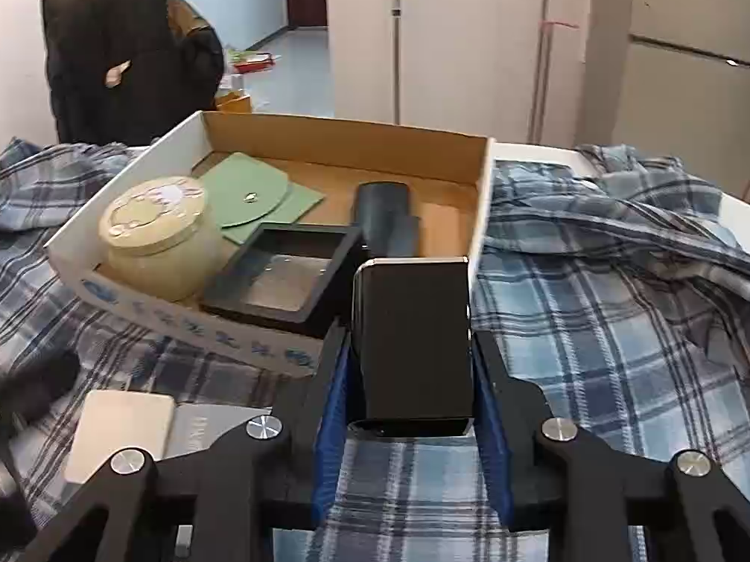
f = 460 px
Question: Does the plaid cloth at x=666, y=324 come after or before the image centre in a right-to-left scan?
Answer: Before

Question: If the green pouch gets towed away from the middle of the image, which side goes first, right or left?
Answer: Left

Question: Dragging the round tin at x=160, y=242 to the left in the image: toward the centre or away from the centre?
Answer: Away from the centre

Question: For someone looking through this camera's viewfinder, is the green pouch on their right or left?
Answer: Left

